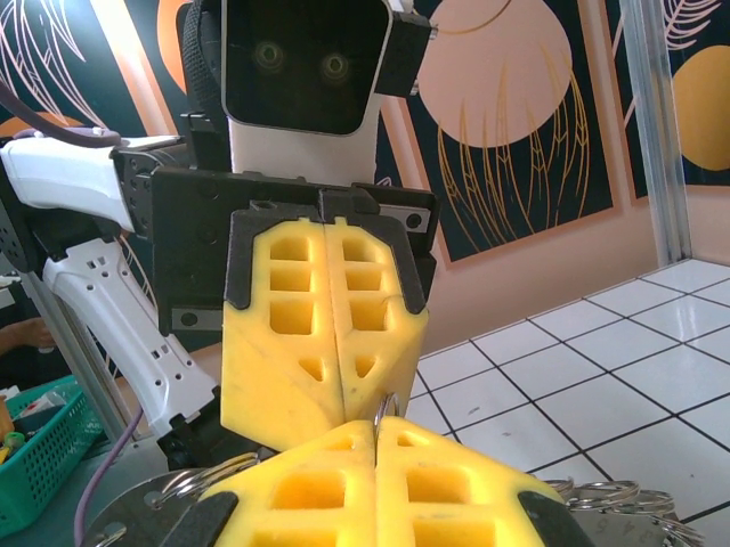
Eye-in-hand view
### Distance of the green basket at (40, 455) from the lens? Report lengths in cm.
63.4 centimeters

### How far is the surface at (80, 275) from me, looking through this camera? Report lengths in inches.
16.3 inches

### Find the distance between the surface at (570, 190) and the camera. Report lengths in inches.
30.6 inches

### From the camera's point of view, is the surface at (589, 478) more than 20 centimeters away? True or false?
true

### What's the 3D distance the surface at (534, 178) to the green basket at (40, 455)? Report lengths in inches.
34.2 inches

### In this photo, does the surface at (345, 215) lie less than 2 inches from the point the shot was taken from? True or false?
false

